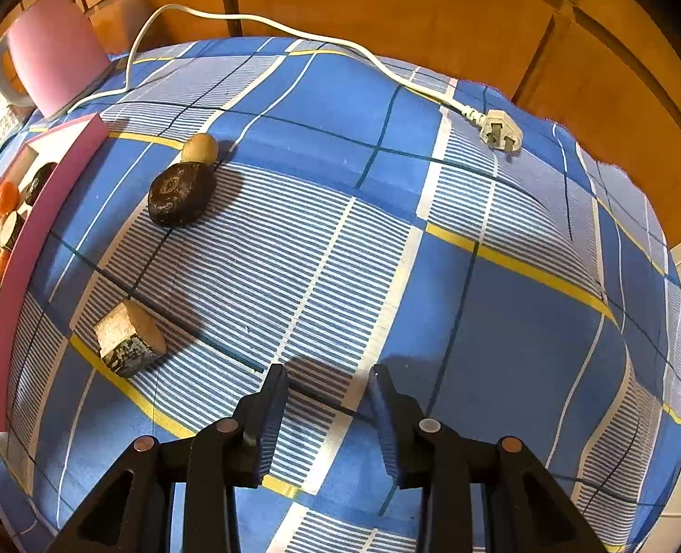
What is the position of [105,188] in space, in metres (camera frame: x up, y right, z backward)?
(0.074, -0.182, -0.158)

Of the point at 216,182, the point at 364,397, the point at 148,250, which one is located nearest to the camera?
the point at 364,397

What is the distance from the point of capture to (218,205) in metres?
0.16

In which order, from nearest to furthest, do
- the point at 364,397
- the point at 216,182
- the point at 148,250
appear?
the point at 364,397 < the point at 148,250 < the point at 216,182

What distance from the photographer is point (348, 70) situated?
19.8 centimetres

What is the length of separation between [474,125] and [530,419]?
0.22 m

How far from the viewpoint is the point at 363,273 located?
0.14 m

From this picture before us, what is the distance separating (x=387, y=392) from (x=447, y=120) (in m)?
0.17

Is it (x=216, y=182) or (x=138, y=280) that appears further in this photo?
(x=216, y=182)

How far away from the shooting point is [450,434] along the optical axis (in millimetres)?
69

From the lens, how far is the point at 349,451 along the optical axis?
0.11 metres

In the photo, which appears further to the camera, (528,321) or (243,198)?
(243,198)

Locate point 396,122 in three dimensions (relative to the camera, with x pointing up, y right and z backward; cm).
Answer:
(10.8, 4.0, -17.5)

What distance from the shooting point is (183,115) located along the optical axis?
0.619ft

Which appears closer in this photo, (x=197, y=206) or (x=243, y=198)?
(x=197, y=206)

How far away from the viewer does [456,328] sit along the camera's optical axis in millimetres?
134

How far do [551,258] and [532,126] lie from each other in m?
0.20

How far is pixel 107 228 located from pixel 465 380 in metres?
0.24

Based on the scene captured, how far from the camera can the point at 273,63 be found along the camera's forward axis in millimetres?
219

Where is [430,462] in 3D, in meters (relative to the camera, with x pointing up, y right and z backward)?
(-0.049, 0.025, -0.061)

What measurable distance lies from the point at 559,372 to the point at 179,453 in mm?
188

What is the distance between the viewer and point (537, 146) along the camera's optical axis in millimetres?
205

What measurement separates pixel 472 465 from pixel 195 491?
0.07m
